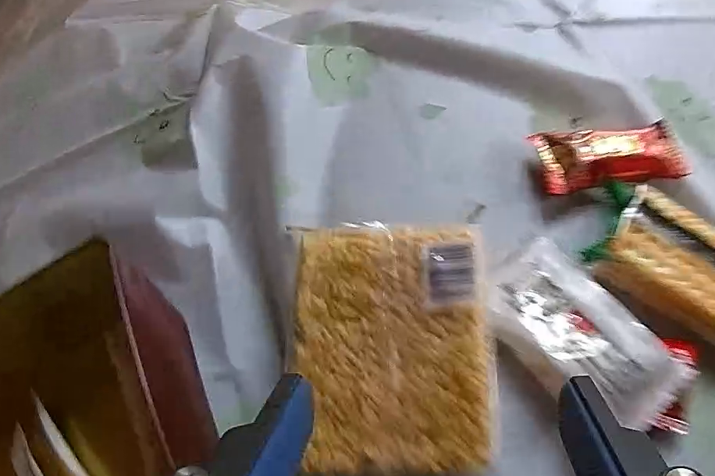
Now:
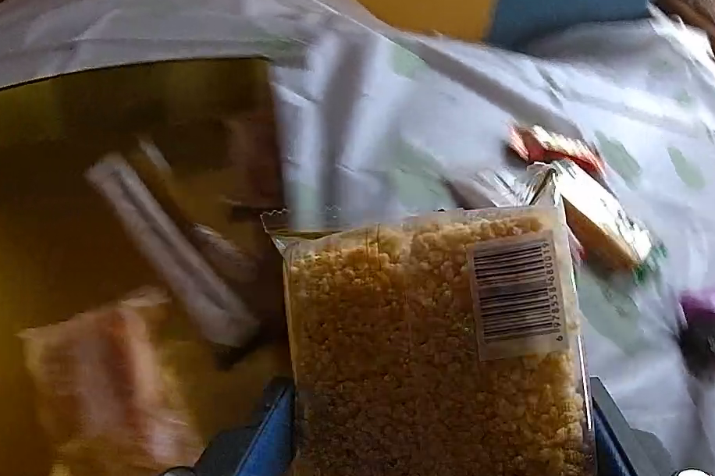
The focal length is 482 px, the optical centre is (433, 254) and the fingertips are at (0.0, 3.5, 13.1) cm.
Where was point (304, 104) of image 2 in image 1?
[210, 232]
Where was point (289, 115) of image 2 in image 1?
[200, 270]
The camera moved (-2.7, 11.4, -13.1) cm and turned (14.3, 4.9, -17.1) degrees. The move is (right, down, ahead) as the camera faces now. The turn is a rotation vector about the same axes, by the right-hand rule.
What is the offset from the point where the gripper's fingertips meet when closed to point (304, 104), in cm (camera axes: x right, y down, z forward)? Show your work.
Match in image 1: (210, 232)
Lens distortion: significant, but it mostly cancels in the depth
Without the rotation = (210, 232) rotated by (-14.3, -4.9, 17.1) degrees = (157, 279)
Disparity in y = 279 - 104 = 175 px
Pixels from centre = 279 - 254 = 25 px
Depth = (focal length · move down - pixels from centre · move ahead) / disparity = (482 · 11.4 - 25 · (-13.1)) / 175 = (5494.8 - (-327.5)) / 175 = 5822.3 / 175 = 33.3 cm
Right of the camera ≈ -9.5 cm
Down from the camera ≈ -11.1 cm
Offset = (right, down, depth) - fingertips = (-9.5, -11.1, 33.3) - (0.0, 3.5, 13.1) = (-9.5, -14.6, 20.2) cm
Between the fingers? no
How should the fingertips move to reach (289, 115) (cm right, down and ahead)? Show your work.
Match in image 1: (200, 270)
Lens distortion: significant, but it mostly cancels in the depth
Without the rotation = (200, 270) rotated by (-14.3, -4.9, 17.1) degrees = (129, 314)
Disparity in y = 314 - 115 = 199 px
Pixels from centre = 314 - 254 = 60 px
Depth = (focal length · move down - pixels from centre · move ahead) / disparity = (482 · 11.4 - 60 · (-13.1)) / 199 = (5494.8 - (-786)) / 199 = 6280.8 / 199 = 31.6 cm
Right of the camera ≈ -10.0 cm
Down from the camera ≈ -9.8 cm
Offset = (right, down, depth) - fingertips = (-10.0, -9.8, 31.6) - (0.0, 3.5, 13.1) = (-10.0, -13.3, 18.5) cm
Between the fingers? no
